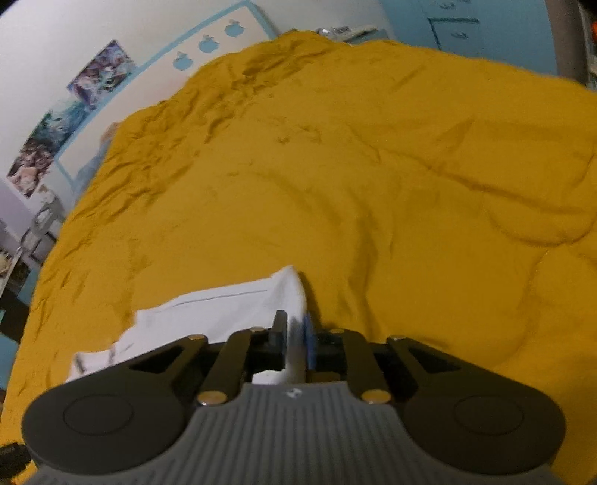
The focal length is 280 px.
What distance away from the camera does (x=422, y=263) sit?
0.159 metres

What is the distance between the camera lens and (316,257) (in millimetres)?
195

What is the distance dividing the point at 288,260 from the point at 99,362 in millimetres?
301

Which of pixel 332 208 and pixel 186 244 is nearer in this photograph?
pixel 332 208

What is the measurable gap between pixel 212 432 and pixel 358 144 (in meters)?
0.287

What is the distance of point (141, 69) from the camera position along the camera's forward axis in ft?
3.810

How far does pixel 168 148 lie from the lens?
0.892 m

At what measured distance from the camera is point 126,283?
37.8 centimetres

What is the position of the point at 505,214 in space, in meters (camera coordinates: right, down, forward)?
(0.137, -0.024, 0.145)

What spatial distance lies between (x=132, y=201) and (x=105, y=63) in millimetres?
1168

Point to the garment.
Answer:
[223,313]

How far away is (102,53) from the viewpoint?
3.317 ft

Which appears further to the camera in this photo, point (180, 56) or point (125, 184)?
point (180, 56)

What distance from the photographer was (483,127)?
0.200m

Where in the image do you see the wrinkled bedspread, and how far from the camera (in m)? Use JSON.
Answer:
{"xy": [373, 186], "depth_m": 0.219}

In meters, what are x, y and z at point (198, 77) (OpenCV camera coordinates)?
(-0.433, -0.774, 1.016)

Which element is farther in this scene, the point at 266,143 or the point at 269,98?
the point at 269,98

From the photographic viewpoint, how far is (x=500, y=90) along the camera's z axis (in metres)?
0.226

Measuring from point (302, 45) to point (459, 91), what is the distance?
38.01 inches
